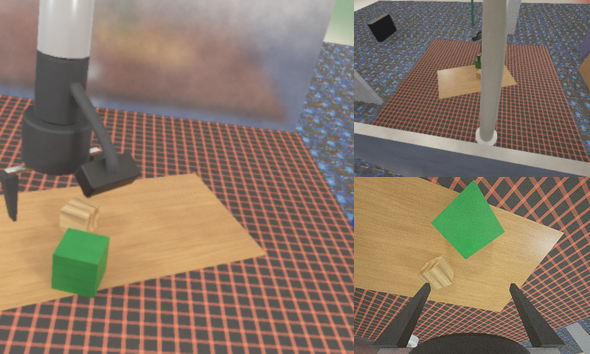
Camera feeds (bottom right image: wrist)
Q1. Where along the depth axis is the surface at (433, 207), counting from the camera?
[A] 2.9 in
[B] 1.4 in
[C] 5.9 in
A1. [C] 5.9 in

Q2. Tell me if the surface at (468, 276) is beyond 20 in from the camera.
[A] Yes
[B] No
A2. [B] No

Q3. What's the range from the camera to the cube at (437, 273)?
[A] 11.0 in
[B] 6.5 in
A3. [B] 6.5 in

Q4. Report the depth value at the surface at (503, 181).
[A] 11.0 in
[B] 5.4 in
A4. [B] 5.4 in

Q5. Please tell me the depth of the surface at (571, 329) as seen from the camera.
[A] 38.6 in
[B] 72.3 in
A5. [B] 72.3 in

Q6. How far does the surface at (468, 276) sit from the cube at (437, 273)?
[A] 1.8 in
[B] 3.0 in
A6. [B] 3.0 in

